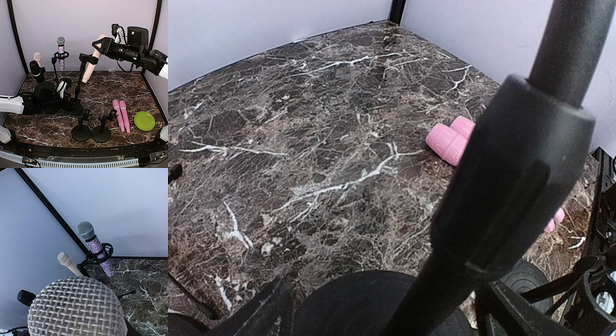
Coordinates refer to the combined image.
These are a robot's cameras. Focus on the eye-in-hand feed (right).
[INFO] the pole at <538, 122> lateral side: Right.
